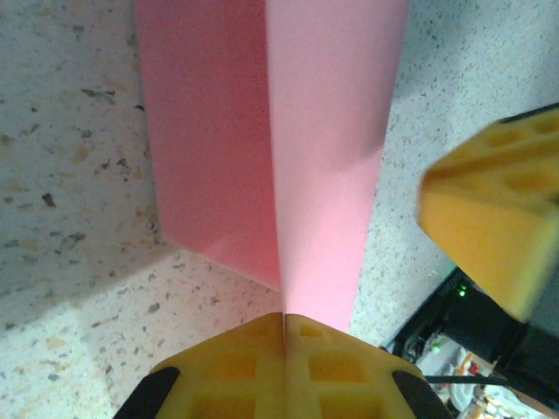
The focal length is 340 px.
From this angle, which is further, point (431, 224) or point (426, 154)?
point (426, 154)

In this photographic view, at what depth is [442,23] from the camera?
0.521 feet

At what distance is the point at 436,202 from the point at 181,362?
3.23 inches

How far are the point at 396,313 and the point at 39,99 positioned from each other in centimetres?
29.2

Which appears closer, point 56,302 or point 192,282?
point 56,302

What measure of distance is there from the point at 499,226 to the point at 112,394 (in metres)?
0.13

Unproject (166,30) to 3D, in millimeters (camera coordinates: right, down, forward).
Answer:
(-23, -37, 69)

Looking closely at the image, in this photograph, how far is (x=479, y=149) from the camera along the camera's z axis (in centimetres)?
11.0

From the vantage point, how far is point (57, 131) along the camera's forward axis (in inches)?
2.81

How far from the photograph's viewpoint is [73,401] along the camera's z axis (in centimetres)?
10.1

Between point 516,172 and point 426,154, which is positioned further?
point 426,154

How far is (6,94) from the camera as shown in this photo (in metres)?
0.06

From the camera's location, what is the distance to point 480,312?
0.34 m

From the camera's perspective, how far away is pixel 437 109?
0.19 metres

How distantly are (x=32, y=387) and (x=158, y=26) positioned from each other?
0.10m

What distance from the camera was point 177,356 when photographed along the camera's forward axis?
0.07 meters

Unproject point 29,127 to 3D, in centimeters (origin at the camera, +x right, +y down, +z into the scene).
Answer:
(-5.0, -1.7, 6.8)
